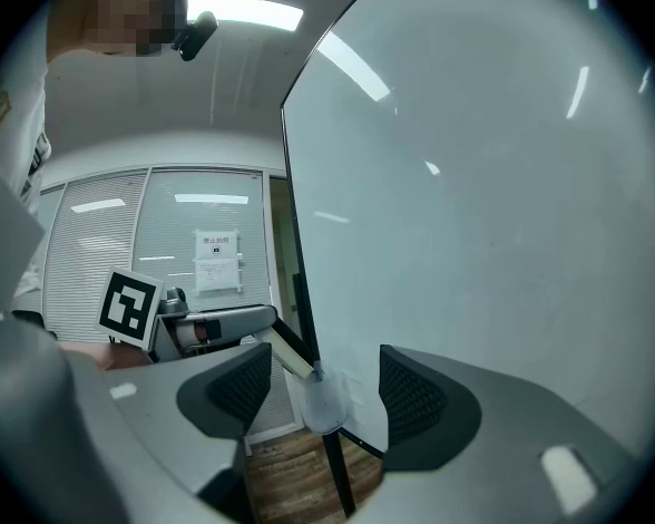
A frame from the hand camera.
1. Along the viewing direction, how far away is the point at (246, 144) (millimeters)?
1473 millimeters
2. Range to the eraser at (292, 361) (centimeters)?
18 centimeters
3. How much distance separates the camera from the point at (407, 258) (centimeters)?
16 centimeters
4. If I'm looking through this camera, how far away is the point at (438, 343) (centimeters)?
13 centimeters
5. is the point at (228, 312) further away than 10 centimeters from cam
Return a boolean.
true
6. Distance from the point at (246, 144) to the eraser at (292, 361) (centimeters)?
204 centimeters
